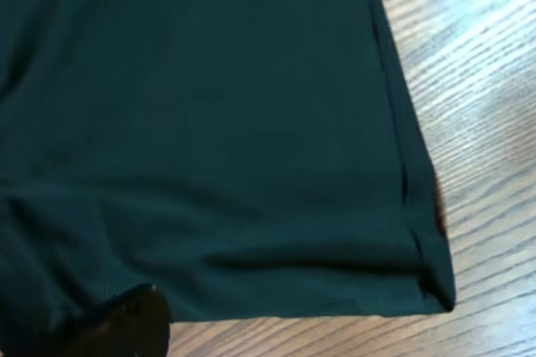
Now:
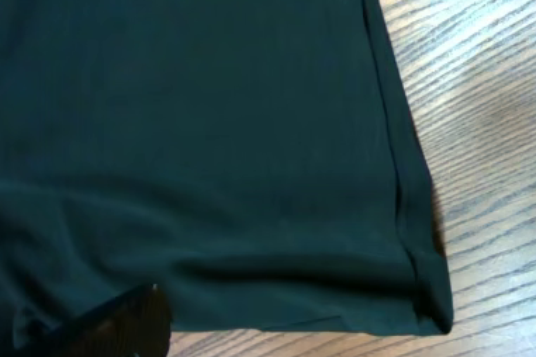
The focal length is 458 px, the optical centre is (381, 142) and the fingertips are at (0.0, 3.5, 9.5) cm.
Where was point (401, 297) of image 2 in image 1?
[407, 276]
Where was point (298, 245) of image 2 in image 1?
[314, 233]
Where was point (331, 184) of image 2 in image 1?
[343, 175]
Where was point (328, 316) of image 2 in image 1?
[342, 300]
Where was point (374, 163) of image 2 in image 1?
[382, 155]
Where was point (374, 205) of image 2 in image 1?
[382, 193]
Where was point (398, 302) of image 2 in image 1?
[405, 281]
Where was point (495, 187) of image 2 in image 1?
[490, 174]
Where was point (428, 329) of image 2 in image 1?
[432, 306]
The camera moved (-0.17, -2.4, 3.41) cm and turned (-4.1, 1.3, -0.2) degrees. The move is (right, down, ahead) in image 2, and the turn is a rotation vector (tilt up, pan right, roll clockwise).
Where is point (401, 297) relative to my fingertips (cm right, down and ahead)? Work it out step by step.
Match in image 1: (407, 276)
Lens distortion: small
With the camera's turn undone = (407, 276) rotated by (4.1, -1.3, 0.2) degrees = (396, 241)
Disparity in y = 241 - 297 = -56 px
Pixels from centre = 241 - 142 = 99 px
Depth = (focal length * move down - pixels from centre * move ahead) / disparity = (458 * (-2.4) - 99 * 3.41) / (-56) = (-1099.2 - 337.59) / (-56) = -1436.79 / (-56) = 25.7 cm
Right of the camera = (x - centre x) * depth / focal length = (401 - 381) * 25.7 / 458 = 1.1 cm
Down from the camera = (y - centre y) * depth / focal length = (297 - 142) * 25.7 / 458 = 8.7 cm
Offset = (right, down, depth) - fingertips = (1.1, 8.7, 25.7) - (0.0, 3.5, 9.5) = (1.1, 5.2, 16.2) cm
If I closed now, would that point be between the fingertips? no
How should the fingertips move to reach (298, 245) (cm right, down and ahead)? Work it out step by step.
Match in image 1: (314, 233)
Lens distortion: small
With the camera's turn undone = (314, 233) rotated by (4.1, -1.3, 0.2) degrees = (304, 199)
Disparity in y = 199 - 245 = -46 px
Pixels from centre = 199 - 142 = 57 px
Depth = (focal length * move down - pixels from centre * move ahead) / disparity = (458 * (-2.4) - 57 * 3.41) / (-46) = (-1099.2 - 194.37) / (-46) = -1293.57 / (-46) = 28.1 cm
Right of the camera = (x - centre x) * depth / focal length = (298 - 381) * 28.1 / 458 = -5.1 cm
Down from the camera = (y - centre y) * depth / focal length = (245 - 142) * 28.1 / 458 = 6.3 cm
Offset = (right, down, depth) - fingertips = (-5.1, 6.3, 28.1) - (0.0, 3.5, 9.5) = (-5.1, 2.8, 18.6) cm
If I closed now, would that point be between the fingertips? no
